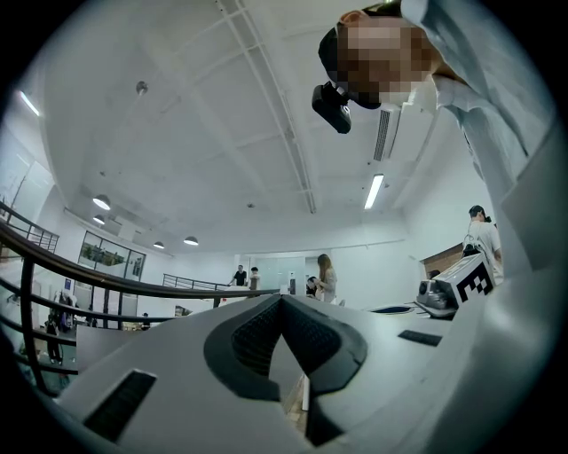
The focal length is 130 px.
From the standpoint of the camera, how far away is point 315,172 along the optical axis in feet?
8.871

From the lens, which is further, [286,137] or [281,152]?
[281,152]

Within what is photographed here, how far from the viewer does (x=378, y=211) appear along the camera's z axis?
3756 millimetres

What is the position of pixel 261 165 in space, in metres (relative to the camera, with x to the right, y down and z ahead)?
(-0.504, -1.392, 2.852)

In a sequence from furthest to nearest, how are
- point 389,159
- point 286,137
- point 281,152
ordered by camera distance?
point 281,152 > point 286,137 > point 389,159

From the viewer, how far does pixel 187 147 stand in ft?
7.302

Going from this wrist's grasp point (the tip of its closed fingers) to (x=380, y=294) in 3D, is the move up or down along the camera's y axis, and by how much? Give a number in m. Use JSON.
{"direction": "down", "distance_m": 1.915}

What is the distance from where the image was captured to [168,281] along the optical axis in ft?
16.207

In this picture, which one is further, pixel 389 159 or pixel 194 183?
pixel 194 183

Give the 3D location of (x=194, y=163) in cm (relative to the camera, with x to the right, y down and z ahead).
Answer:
(-208.2, -148.3, 262.9)

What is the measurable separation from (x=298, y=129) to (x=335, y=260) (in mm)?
3484

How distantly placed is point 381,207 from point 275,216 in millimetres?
3528

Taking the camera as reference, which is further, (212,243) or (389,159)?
(212,243)

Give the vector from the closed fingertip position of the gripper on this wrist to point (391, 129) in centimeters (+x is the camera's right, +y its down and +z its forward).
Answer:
(143.1, -134.4, 113.9)

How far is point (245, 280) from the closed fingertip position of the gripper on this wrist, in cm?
535.7

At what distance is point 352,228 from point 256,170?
3206 mm

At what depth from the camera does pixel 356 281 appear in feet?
11.292

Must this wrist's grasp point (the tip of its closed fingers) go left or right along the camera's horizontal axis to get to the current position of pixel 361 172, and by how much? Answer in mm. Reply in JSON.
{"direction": "right", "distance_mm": 1808}

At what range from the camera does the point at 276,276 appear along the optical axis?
18.970 ft

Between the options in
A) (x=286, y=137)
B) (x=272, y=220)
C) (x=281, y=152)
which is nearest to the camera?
(x=286, y=137)

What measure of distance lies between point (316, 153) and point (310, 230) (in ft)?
7.666

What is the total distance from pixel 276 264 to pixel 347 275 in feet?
10.657

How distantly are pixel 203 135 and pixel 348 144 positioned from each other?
9.073 ft

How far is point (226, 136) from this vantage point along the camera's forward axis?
7.041 feet

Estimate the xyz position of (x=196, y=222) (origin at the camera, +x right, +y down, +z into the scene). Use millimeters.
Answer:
(-3676, -189, 5070)

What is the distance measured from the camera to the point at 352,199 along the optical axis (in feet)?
12.059

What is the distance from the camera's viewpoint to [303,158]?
7.768 feet
